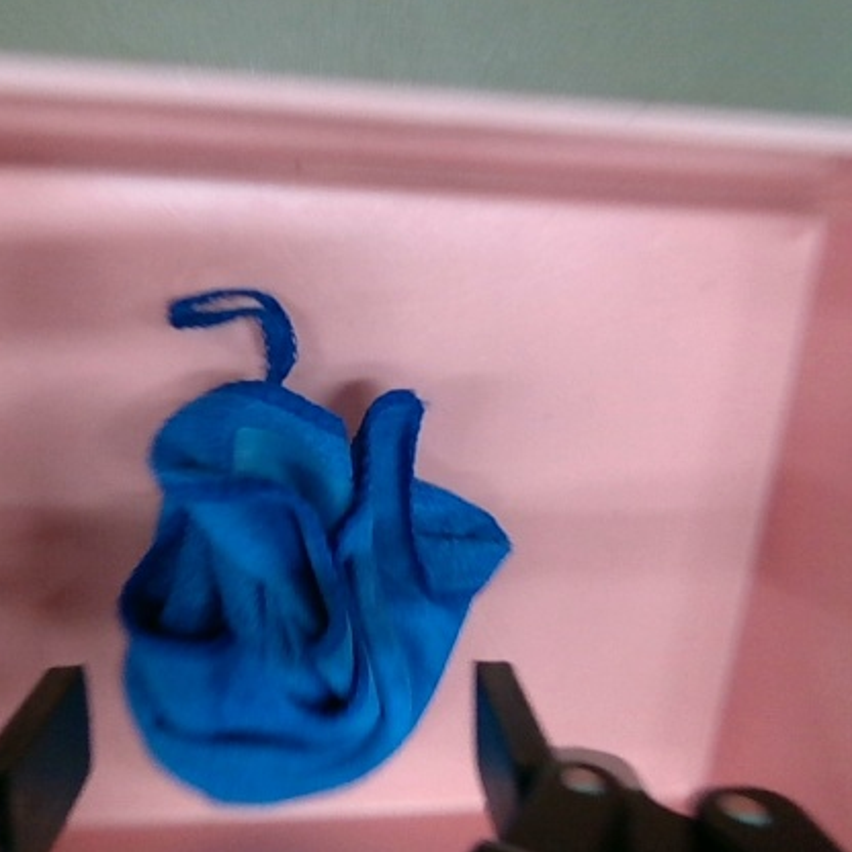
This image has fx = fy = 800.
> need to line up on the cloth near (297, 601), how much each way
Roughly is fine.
2 mm to the right; 4 mm up
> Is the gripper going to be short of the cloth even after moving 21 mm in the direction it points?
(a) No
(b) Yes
(b)
